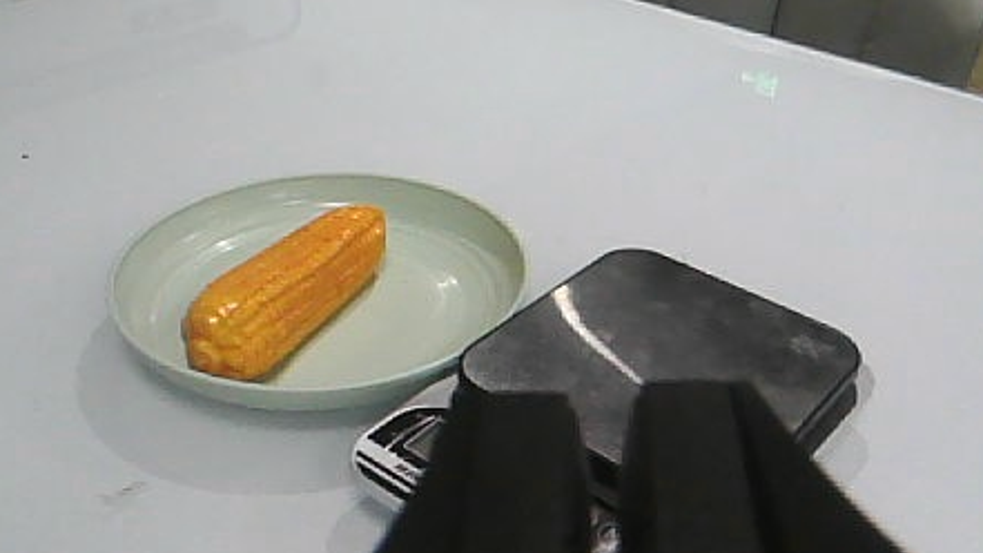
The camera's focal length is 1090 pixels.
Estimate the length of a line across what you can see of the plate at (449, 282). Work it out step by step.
Physical size ≈ 19.0 cm
Edge pixels: (112, 292), (520, 292)
Size in pixels = 520 - 112 = 408 px
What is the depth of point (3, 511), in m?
0.423
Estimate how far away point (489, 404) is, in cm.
11.7
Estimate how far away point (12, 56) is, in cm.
81.7
